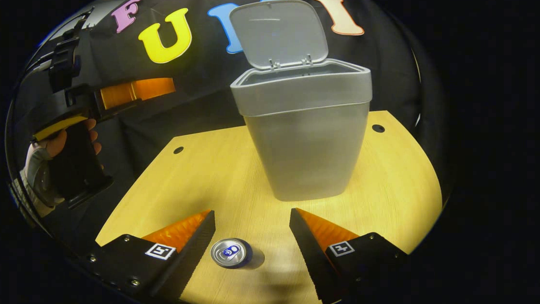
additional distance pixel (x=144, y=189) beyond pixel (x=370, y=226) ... 7.6 in
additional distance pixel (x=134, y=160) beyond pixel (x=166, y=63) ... 9.8 in
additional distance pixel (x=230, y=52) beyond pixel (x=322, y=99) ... 12.5 in
